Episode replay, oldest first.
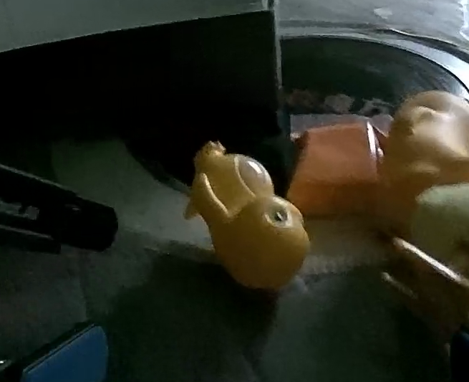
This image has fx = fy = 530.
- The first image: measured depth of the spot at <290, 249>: 20 cm.
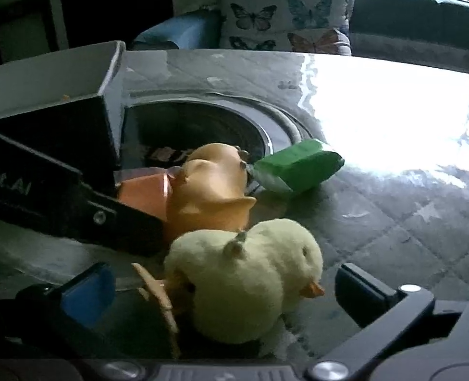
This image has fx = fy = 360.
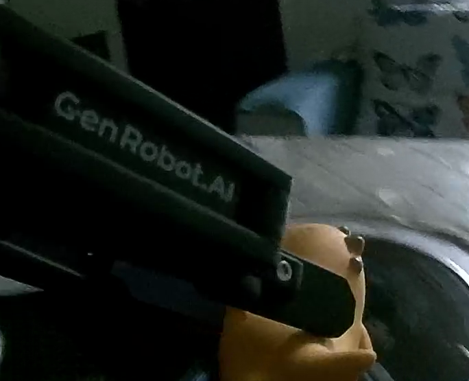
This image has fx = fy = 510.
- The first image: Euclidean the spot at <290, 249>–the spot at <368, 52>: 26 cm.
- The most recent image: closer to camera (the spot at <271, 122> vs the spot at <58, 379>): The spot at <58, 379>.
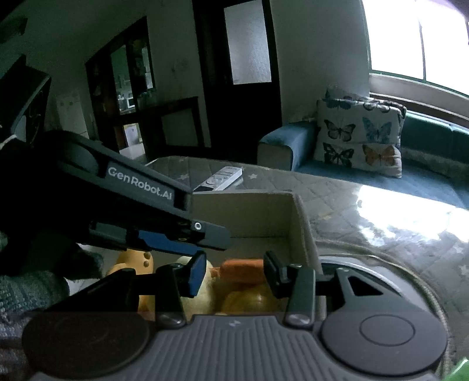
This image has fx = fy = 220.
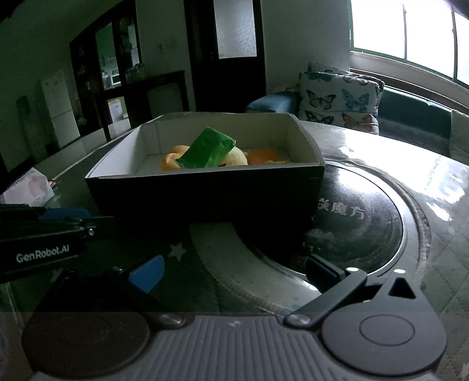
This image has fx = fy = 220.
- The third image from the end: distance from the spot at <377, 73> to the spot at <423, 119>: 22 cm.
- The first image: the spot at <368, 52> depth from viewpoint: 41 cm.
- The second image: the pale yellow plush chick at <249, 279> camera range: 14 cm.
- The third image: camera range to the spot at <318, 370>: 14 cm.
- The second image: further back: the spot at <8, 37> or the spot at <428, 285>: The spot at <8, 37>.
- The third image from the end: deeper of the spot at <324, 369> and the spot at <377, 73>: The spot at <377, 73>.
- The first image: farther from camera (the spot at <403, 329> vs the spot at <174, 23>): The spot at <174, 23>.
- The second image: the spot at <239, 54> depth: 57 cm.
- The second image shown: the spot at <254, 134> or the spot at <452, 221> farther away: The spot at <254, 134>.
